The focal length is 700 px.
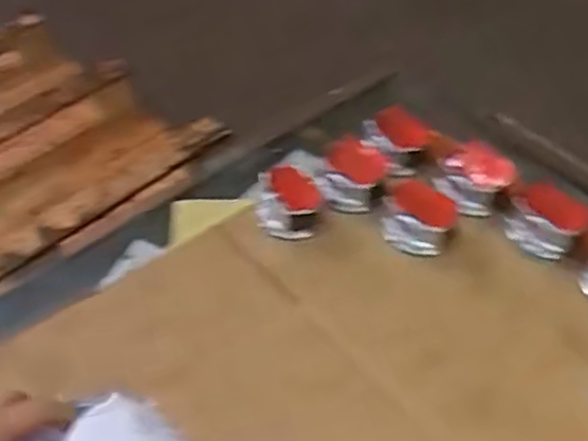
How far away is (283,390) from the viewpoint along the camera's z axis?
58.3cm

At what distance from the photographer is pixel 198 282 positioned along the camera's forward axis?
0.666 m

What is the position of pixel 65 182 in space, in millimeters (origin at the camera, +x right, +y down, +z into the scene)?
(-572, -95, 1741)

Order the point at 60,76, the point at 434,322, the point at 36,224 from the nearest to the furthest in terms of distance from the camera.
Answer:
1. the point at 434,322
2. the point at 36,224
3. the point at 60,76

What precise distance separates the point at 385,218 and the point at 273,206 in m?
0.113

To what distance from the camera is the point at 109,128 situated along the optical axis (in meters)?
1.861

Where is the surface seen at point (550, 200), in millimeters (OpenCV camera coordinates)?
(266, -21, 728)

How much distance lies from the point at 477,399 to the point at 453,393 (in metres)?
0.020

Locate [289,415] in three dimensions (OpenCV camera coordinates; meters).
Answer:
(-0.004, 0.158, 0.572)

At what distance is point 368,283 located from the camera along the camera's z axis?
66.3 centimetres

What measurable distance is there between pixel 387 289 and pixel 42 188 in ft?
4.366

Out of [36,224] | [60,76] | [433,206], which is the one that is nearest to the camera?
[433,206]

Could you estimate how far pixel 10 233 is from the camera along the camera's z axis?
5.022 ft

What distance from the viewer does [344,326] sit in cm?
62.8

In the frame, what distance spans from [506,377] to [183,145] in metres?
1.264

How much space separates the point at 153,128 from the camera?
1841mm

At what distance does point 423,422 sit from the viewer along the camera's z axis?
0.569 m

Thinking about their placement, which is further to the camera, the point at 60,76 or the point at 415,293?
the point at 60,76

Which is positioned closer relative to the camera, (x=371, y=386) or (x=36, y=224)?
(x=371, y=386)

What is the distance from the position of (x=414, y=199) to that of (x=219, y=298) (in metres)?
0.229

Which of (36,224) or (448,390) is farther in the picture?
(36,224)

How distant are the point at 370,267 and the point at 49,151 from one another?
1356 millimetres

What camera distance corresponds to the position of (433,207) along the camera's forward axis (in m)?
0.727
